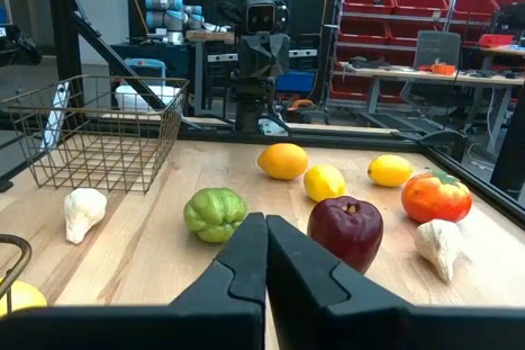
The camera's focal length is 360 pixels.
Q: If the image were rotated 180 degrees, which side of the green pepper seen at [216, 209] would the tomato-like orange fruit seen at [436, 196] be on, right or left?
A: left
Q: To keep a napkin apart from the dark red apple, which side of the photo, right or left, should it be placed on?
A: left
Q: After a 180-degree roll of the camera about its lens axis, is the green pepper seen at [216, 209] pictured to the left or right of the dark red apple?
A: right
